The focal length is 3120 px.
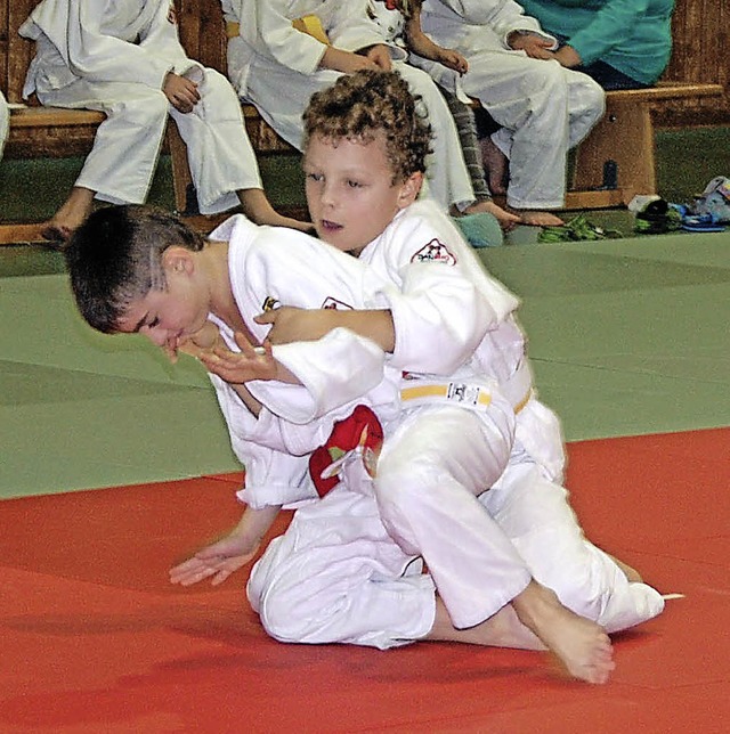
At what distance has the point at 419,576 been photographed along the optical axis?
16.1ft

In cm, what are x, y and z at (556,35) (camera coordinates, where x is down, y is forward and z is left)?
(-164, 1545, -95)

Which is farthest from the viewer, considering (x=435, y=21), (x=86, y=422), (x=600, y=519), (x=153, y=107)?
(x=435, y=21)

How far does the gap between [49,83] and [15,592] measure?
7.92m

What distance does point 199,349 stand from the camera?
14.0 ft

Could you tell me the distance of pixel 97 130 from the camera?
40.5 feet

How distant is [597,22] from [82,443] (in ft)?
27.2

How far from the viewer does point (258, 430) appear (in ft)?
15.5

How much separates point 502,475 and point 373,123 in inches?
22.9

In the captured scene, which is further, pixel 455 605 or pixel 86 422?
pixel 86 422

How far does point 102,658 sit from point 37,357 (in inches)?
177

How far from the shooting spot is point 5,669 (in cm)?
435

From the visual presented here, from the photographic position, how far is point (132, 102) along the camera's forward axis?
12.3 m

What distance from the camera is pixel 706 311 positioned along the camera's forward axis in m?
10.0

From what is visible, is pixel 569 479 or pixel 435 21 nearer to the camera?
pixel 569 479

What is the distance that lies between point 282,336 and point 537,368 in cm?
412

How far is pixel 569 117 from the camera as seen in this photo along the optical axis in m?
14.6

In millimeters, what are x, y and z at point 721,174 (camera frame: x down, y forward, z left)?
(-1109, 17984, -2056)

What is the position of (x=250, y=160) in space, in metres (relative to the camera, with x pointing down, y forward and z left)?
(-0.84, 12.62, 0.46)

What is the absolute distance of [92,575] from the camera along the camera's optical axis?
519 cm

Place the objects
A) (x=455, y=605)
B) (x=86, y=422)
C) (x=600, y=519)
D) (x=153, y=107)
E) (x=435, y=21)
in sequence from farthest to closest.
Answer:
(x=435, y=21) > (x=153, y=107) > (x=86, y=422) > (x=600, y=519) > (x=455, y=605)

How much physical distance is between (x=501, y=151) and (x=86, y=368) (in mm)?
6439

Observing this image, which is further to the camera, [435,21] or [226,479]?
[435,21]
